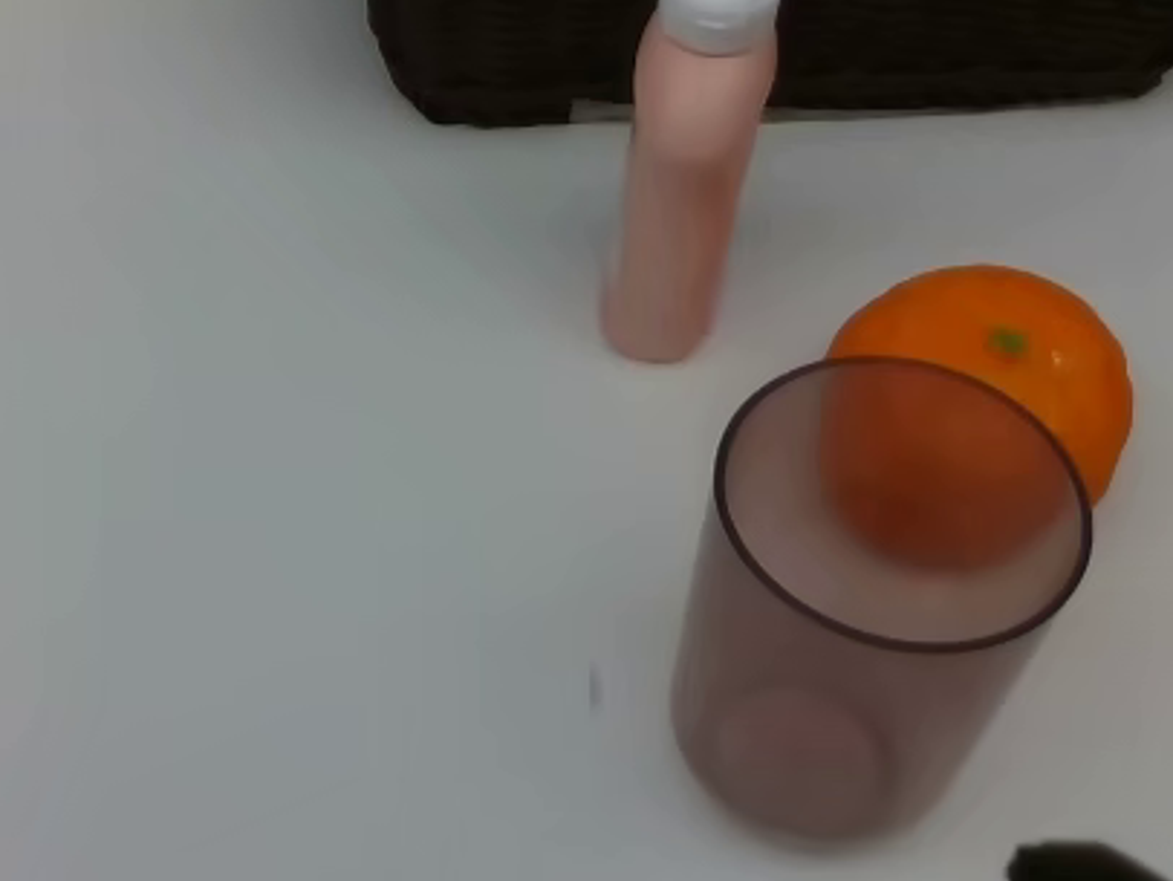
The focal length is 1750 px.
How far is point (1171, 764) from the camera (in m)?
0.415
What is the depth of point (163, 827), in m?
0.406
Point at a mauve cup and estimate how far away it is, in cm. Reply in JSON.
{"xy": [894, 547], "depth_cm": 37.9}
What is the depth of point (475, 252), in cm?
51.1
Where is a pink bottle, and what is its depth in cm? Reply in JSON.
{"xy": [709, 47], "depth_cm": 41.2}
